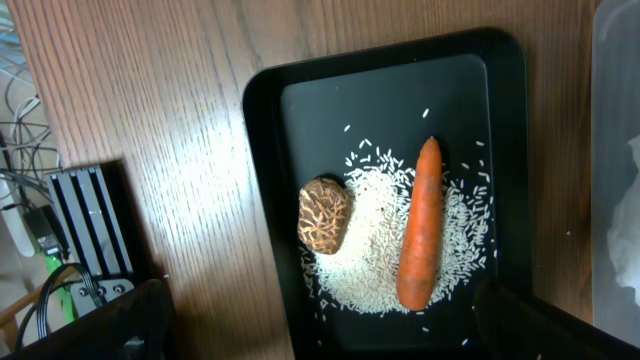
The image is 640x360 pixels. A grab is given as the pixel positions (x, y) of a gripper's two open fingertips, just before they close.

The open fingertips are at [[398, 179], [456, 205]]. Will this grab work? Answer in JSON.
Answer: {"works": true}

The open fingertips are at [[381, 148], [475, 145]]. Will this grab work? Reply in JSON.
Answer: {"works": false, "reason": "off_balance"}

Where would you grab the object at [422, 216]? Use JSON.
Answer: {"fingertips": [[391, 217], [453, 225]]}

